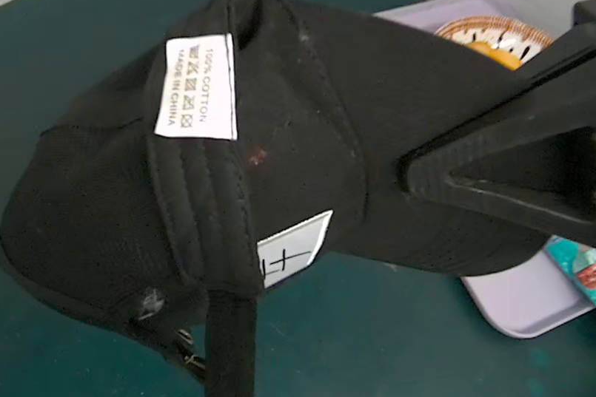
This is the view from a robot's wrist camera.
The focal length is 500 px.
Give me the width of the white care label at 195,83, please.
Close to 0.8 inches.
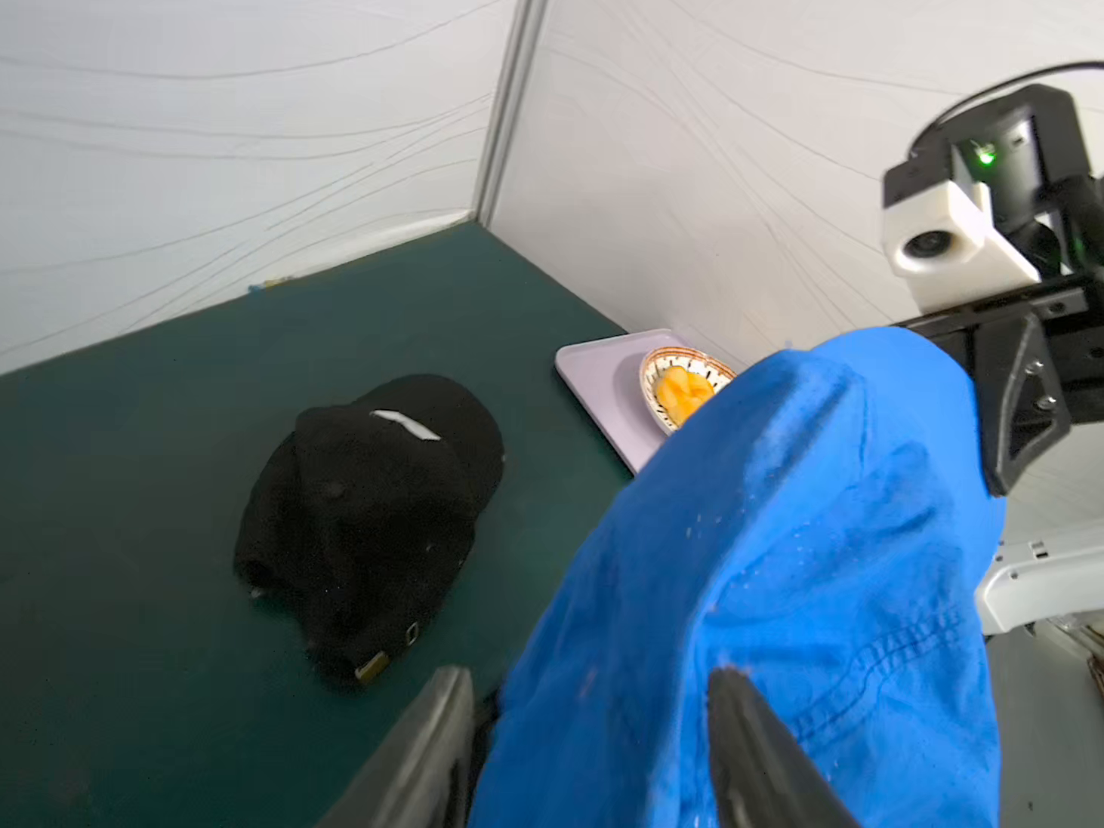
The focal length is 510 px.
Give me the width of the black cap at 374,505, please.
Close to 7.2 inches.
